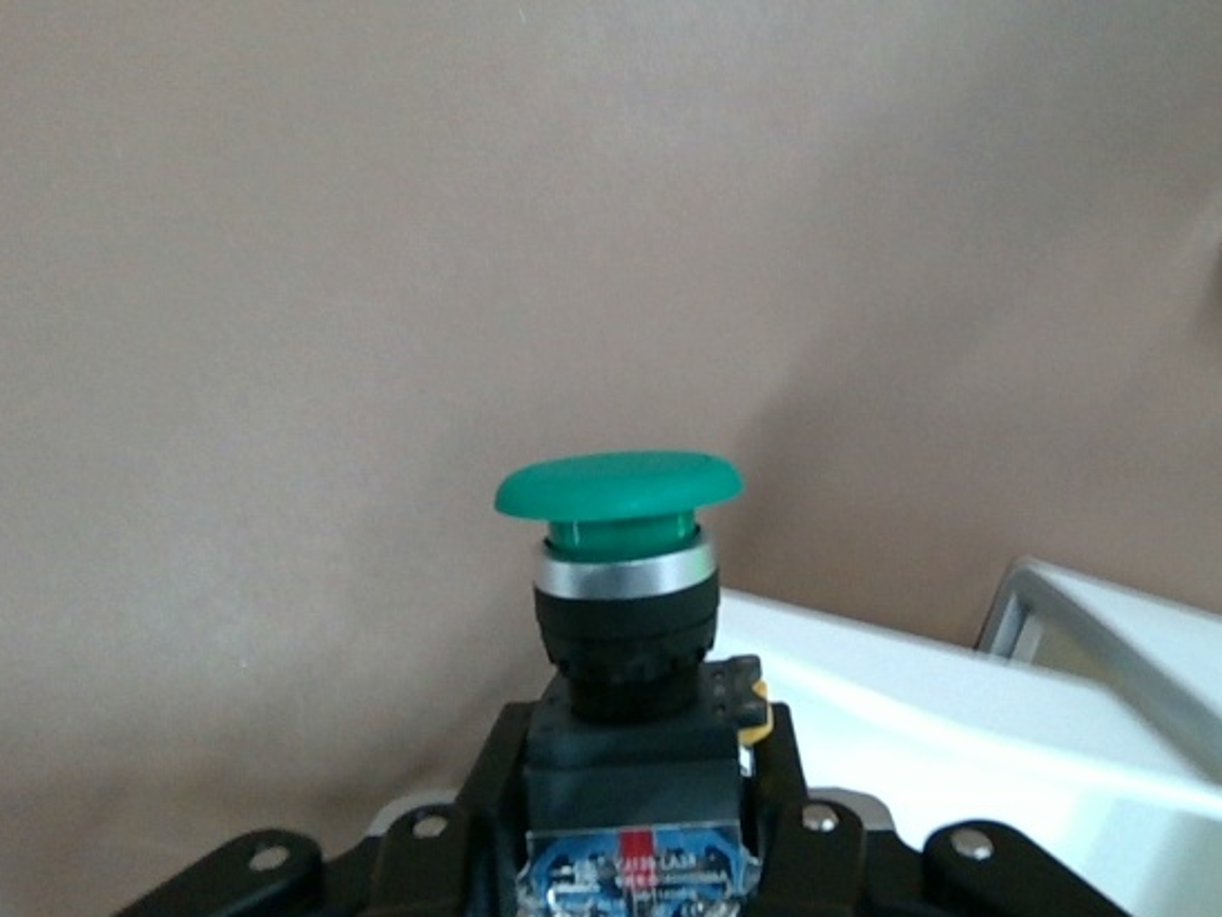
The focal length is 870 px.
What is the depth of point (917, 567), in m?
0.336
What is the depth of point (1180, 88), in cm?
29.8
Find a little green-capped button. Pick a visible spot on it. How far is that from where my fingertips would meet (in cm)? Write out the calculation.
Where the fingertips would meet: pixel (644, 746), depth ≈ 16.4 cm
Little green-capped button: pixel (623, 505), depth ≈ 13.1 cm
Forward = object depth - fingertip depth = 13.1 - 16.4 = -3.3 cm
Right of the fingertips ≈ -0.1 cm
Down from the fingertips ≈ -4.9 cm
Straight-line distance = √(forward² + right² + down²) = √((-3.3)² + (-0.1)² + (-4.9)²) = 5.9 cm
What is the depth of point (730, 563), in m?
0.330
